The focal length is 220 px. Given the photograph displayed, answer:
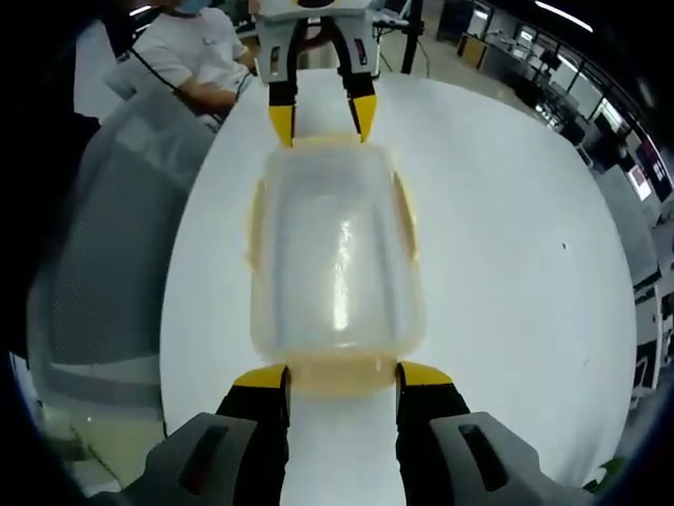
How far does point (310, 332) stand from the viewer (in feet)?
0.577

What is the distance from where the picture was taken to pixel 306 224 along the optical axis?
0.715 feet

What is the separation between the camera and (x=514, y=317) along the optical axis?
202mm

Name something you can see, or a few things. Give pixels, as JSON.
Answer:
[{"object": "chair", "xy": [117, 211]}, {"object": "white shirt", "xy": [200, 53]}]

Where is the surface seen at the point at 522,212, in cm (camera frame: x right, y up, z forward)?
(28.8, 7.6, 25.9)

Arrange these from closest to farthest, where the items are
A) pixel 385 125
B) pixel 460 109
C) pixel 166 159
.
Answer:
pixel 166 159 < pixel 385 125 < pixel 460 109

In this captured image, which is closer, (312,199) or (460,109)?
(312,199)

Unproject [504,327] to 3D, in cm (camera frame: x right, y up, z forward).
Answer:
(19.0, -7.7, 19.8)

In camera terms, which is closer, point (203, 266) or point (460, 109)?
point (203, 266)

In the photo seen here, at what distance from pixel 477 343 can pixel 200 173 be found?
0.421m

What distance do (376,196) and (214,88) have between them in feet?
2.271

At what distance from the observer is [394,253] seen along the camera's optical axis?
206 millimetres

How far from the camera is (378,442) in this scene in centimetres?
15.8

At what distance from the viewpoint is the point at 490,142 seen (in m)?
0.318

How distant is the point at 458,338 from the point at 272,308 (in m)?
0.184

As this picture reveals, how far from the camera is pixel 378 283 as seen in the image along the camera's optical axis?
0.193 metres

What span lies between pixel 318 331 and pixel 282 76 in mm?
223

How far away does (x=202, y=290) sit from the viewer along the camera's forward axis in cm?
20.8
